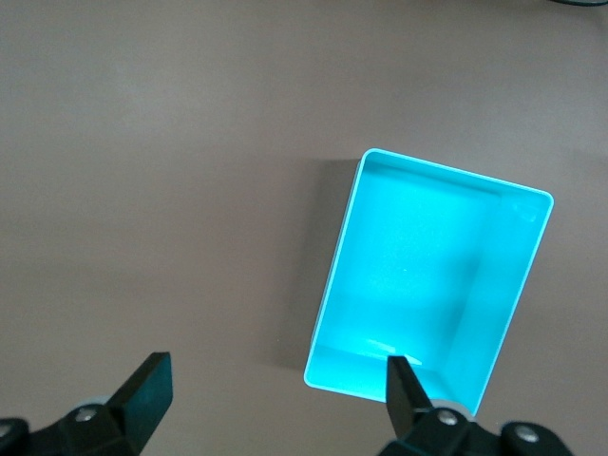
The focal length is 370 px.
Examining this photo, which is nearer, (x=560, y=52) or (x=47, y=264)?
(x=560, y=52)

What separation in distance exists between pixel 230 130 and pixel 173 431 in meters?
0.51

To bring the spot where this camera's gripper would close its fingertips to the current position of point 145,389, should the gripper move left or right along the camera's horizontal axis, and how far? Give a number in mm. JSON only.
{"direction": "left", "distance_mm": 44}

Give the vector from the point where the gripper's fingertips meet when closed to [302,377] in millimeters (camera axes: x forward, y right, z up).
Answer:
(433, 5, -181)

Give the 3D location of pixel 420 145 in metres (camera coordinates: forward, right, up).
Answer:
(0.532, 0.165, 0.121)

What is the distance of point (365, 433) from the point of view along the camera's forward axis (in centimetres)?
61.3

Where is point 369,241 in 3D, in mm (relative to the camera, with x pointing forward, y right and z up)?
(558, 95, -19)

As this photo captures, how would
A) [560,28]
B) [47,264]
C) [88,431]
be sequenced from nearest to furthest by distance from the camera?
[88,431] < [560,28] < [47,264]

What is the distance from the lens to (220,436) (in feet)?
2.02

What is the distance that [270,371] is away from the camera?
0.59m

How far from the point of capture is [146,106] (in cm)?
52.5

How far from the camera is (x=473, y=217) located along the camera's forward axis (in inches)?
21.63

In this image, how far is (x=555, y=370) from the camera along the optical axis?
23.26 inches

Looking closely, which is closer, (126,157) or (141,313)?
(126,157)

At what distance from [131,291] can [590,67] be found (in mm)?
748

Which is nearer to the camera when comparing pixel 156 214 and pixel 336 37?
pixel 336 37

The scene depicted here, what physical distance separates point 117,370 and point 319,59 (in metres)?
0.58

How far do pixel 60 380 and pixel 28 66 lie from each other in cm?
48.8

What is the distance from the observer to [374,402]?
23.74 inches

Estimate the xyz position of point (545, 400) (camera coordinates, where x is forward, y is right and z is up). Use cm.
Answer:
(60.0, 39.5, -28.2)

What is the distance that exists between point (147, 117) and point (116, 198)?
5.09 inches

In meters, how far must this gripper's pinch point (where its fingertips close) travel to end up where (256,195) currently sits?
0.40

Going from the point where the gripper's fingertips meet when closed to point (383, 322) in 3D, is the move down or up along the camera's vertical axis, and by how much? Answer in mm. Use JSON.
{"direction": "down", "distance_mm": 87}

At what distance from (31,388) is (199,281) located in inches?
13.52

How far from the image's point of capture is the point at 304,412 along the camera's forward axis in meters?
0.61

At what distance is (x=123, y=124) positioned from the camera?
52.9 cm

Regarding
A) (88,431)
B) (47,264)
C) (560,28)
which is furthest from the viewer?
(47,264)
